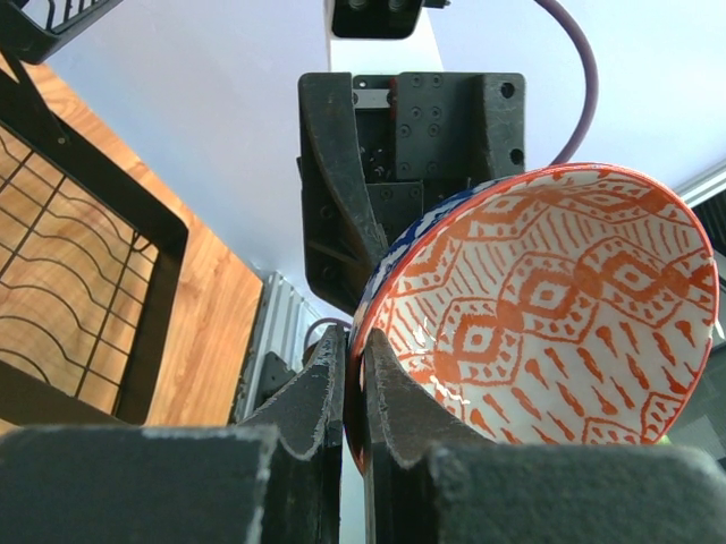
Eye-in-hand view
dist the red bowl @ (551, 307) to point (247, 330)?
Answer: 56.9 centimeters
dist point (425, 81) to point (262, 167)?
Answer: 59.0 centimeters
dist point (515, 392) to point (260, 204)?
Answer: 69.3 centimeters
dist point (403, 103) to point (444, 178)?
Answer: 4.1 centimeters
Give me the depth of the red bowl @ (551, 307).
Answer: 18.1 centimeters
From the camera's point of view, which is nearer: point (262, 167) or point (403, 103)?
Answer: point (403, 103)
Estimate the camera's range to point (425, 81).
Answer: 23.2 centimeters
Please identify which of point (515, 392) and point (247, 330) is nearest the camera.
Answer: point (515, 392)
